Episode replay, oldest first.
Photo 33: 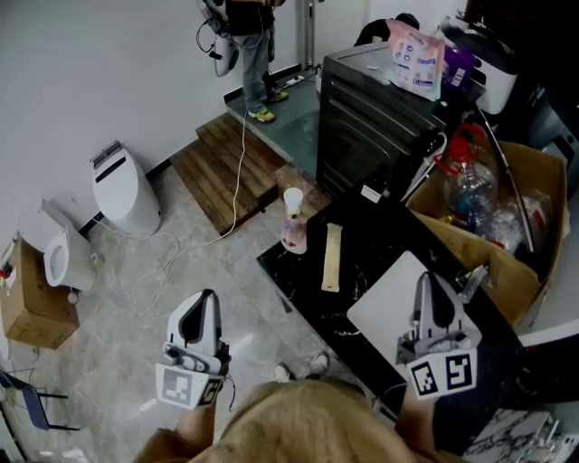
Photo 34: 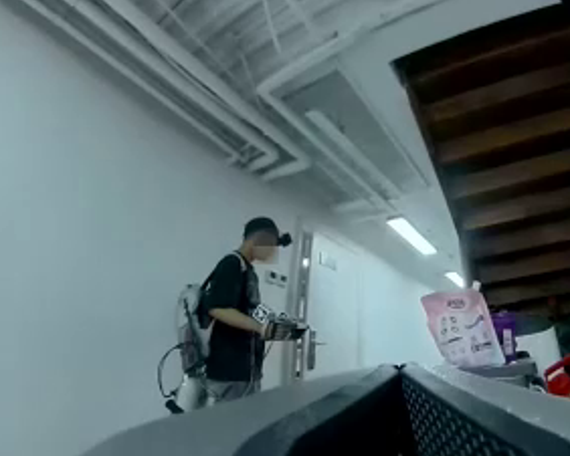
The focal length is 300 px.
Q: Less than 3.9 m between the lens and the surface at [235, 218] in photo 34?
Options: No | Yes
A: Yes
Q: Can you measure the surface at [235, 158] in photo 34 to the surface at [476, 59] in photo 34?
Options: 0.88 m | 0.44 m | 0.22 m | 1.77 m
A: 1.77 m
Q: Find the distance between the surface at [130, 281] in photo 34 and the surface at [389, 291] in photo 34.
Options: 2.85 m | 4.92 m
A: 2.85 m
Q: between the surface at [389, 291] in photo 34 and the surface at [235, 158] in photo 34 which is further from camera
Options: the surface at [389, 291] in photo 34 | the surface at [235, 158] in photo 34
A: the surface at [389, 291] in photo 34
